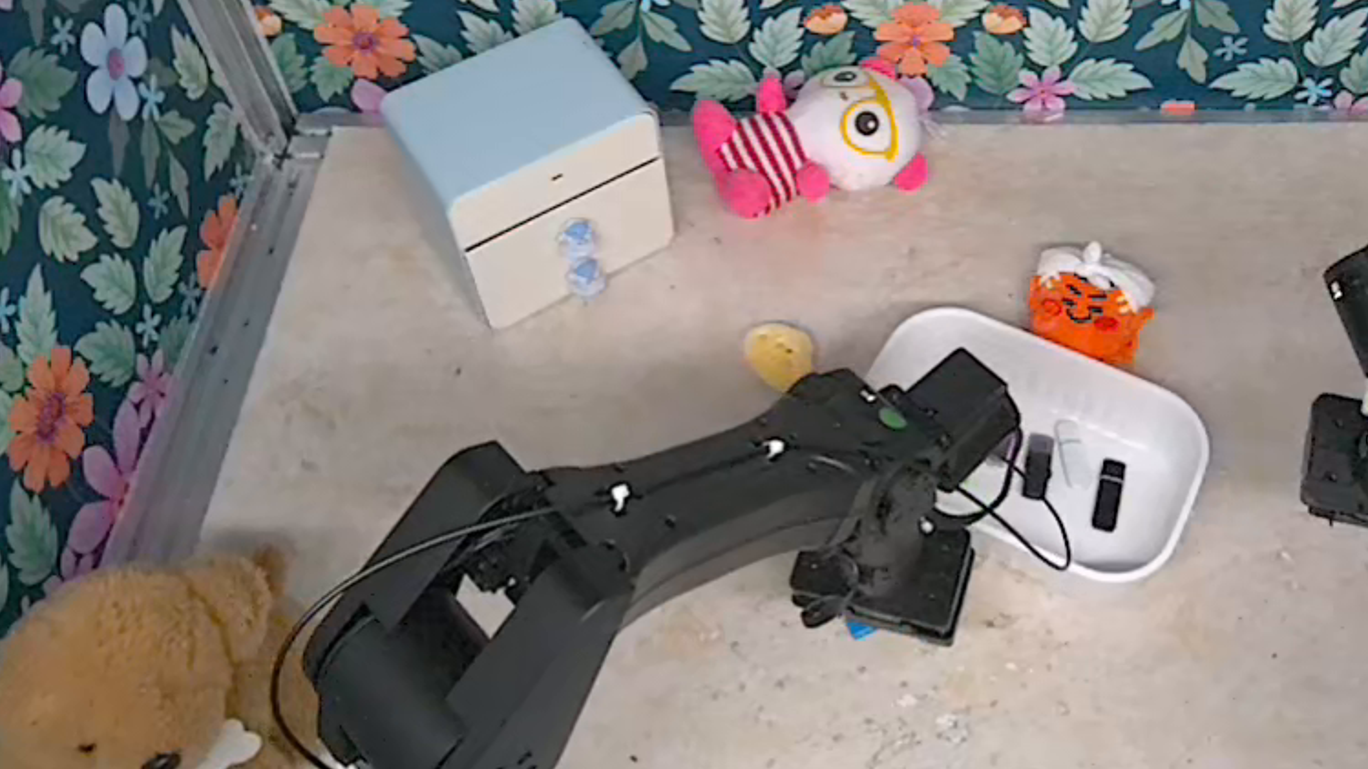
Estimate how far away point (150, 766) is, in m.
0.707
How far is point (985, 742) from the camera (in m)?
0.876
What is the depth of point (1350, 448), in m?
0.757
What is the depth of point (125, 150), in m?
1.050
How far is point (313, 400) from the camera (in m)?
1.043
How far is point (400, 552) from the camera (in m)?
0.518
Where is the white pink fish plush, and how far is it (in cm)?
(810, 136), 112.6 cm
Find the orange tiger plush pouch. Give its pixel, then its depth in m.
(1094, 300), 1.034 m
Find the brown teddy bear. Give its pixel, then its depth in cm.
(119, 695), 70.0 cm
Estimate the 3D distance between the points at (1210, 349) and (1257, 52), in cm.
30.4
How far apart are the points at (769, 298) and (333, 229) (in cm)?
38.9
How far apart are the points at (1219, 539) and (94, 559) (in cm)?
83.4
